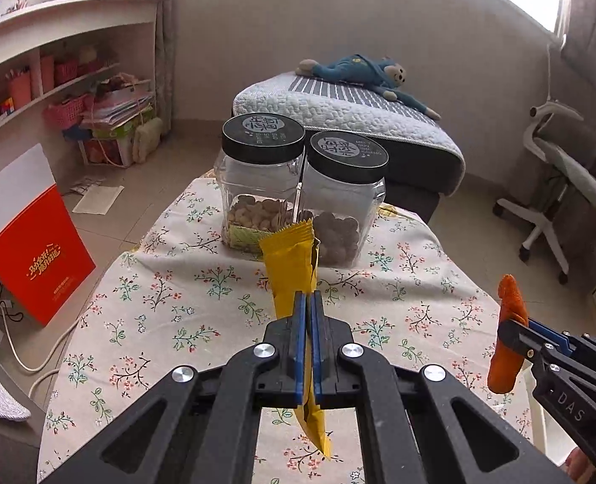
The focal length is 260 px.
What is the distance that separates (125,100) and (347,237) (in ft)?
3.336

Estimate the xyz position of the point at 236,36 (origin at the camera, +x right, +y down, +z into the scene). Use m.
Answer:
(-0.275, -0.869, 0.834)

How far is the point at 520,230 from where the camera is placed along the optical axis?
98.5cm

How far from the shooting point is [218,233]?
14.29 inches

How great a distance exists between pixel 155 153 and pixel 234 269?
101.0cm

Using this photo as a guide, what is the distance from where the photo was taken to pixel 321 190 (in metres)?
0.270

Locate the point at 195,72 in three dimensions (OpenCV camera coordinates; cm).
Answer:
(-48.6, -78.2, 95.3)

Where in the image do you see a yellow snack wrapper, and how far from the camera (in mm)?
(292, 273), 135 mm

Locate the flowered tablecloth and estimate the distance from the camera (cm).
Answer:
[178, 295], 29.0 cm

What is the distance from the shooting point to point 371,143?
0.289 m

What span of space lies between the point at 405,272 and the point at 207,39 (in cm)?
119.0

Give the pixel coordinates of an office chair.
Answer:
[579,176]

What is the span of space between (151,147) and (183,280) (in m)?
0.979

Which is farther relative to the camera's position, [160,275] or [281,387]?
[160,275]

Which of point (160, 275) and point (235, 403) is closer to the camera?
point (235, 403)

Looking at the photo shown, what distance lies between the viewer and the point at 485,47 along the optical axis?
2.226ft

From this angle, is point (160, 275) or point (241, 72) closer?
point (160, 275)

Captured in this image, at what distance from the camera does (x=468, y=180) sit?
1156 millimetres

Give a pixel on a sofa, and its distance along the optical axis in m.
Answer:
[356, 126], 0.502 m

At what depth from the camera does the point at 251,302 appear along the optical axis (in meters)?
0.297

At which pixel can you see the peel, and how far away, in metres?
(505, 370), 0.126 metres

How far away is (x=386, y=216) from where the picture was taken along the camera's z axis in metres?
0.431
